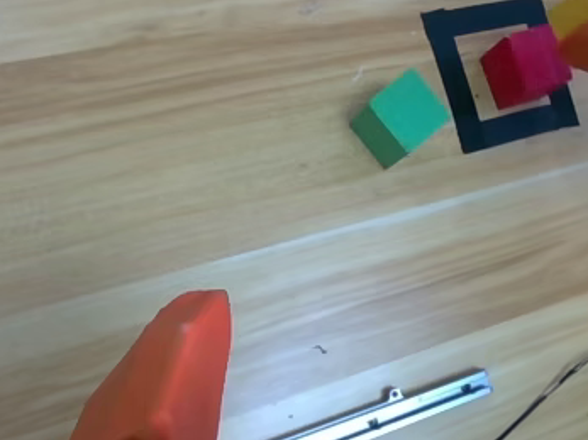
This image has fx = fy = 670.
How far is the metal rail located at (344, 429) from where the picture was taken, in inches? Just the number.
15.9

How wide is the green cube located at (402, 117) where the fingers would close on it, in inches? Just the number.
2.1

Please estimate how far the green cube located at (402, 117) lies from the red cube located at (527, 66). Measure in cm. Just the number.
9.8

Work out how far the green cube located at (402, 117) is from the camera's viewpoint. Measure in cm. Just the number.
40.5

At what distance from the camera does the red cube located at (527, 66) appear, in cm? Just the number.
43.5

